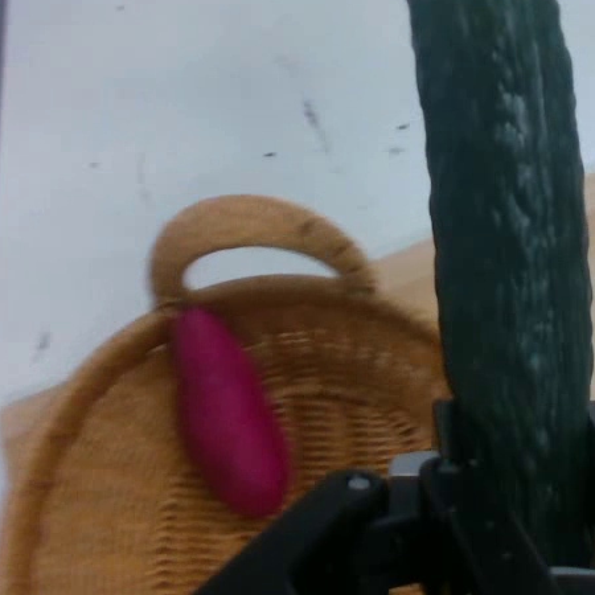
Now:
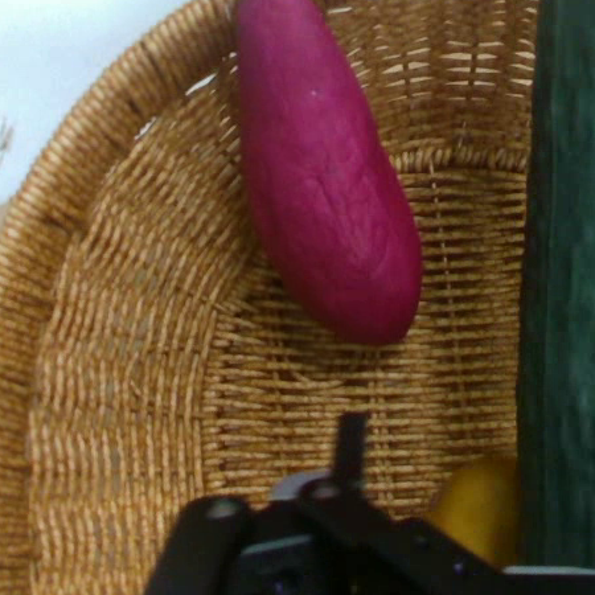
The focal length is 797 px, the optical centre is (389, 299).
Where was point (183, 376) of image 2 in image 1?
[134, 523]
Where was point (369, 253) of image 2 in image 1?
[240, 467]
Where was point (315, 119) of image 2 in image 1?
[209, 391]
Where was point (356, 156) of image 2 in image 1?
[233, 411]
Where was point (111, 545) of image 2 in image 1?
out of view
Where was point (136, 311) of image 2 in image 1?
[107, 483]
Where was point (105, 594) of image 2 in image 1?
out of view
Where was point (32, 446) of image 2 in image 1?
[35, 570]
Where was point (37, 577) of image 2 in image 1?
out of view
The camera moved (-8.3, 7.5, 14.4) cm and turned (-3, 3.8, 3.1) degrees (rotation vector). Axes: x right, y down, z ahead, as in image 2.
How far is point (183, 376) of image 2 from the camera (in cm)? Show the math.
Match in image 1: (134, 523)
Lens distortion: small
Without the rotation = (134, 523) rotated by (3, -3.8, -3.1) degrees = (90, 498)
Disparity in y = 498 − 376 = 122 px
Pixels from centre = 498 − 299 = 199 px
Depth = (focal length × move down − pixels from centre × move ahead) / disparity = (797 × 7.5 − 199 × 14.4) / 122 = (5977.5 − 2865.6) / 122 = 3111.9 / 122 = 25.5 cm
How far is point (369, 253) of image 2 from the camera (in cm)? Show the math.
Match in image 1: (240, 467)
Lens distortion: small
Without the rotation = (240, 467) rotated by (3, -3.8, -3.1) degrees = (195, 435)
Disparity in y = 435 − 253 = 182 px
Pixels from centre = 435 − 299 = 136 px
Depth = (focal length × move down − pixels from centre × move ahead) / disparity = (797 × 7.5 − 136 × 14.4) / 182 = (5977.5 − 1958.4) / 182 = 4019.1 / 182 = 22.1 cm
